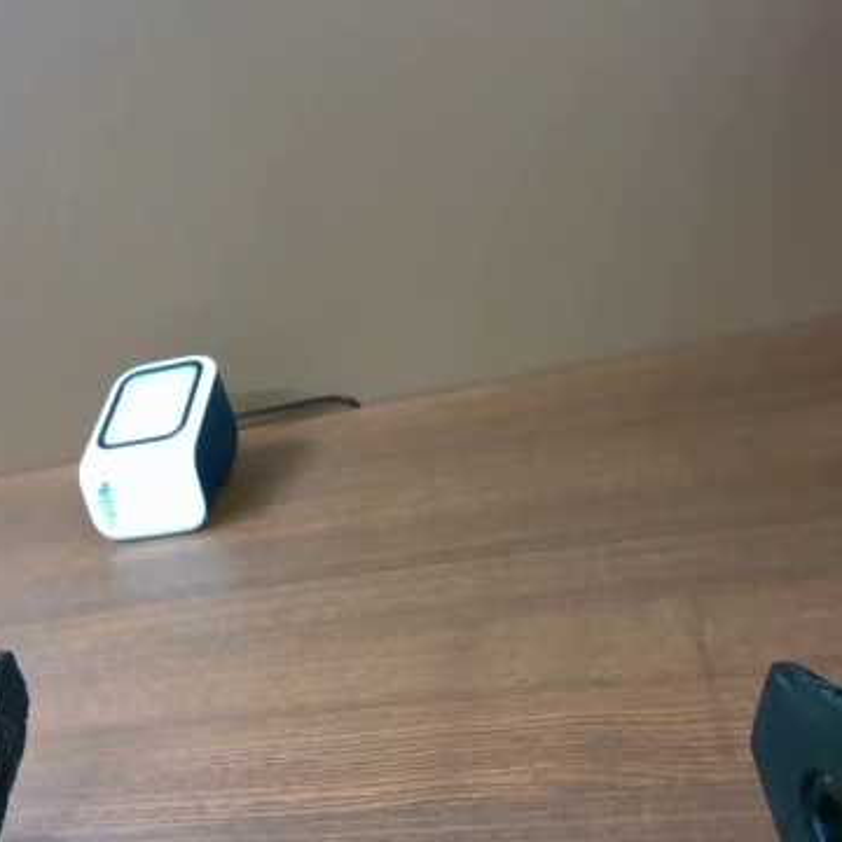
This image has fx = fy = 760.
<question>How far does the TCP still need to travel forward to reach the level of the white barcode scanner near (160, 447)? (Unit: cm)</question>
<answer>38.6 cm.</answer>
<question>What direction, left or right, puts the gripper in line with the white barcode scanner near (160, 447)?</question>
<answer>Left.</answer>
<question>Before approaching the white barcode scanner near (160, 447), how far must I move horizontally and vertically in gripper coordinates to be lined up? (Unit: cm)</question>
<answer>Left by 15.9 cm / down by 16.0 cm.</answer>
